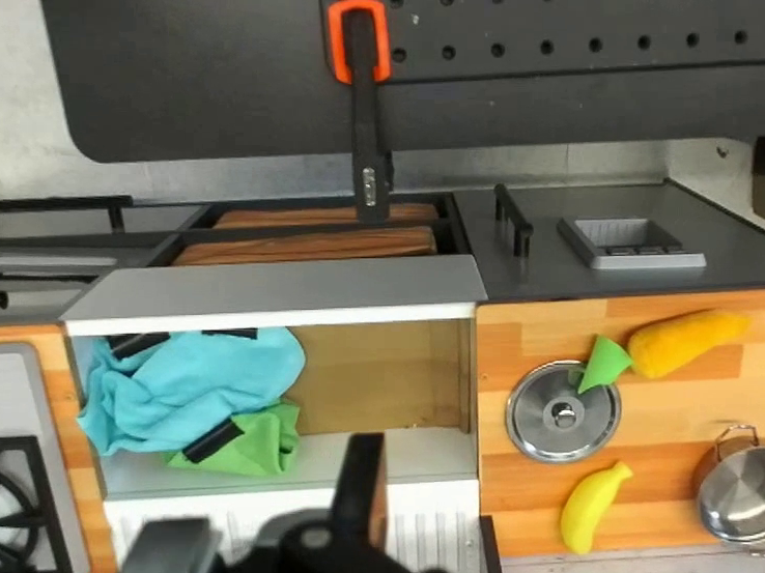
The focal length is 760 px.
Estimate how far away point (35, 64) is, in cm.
105.9
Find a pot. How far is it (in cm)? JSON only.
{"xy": [745, 494], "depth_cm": 69.7}
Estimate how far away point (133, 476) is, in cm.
68.4
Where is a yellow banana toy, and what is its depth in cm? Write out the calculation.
Pixel: (593, 506)
Endpoints: (566, 547), (612, 465)
Span in the image = √((612 − 566)² + (547 − 465)²) = 94 px
Actual span ≈ 9.0 cm
Distance from the camera = focal length × actual span ÷ span in the image = 760 × 9.0 ÷ 94 = 72.8 cm
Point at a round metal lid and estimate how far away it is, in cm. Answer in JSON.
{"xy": [562, 411], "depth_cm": 66.3}
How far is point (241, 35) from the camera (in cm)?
40.1
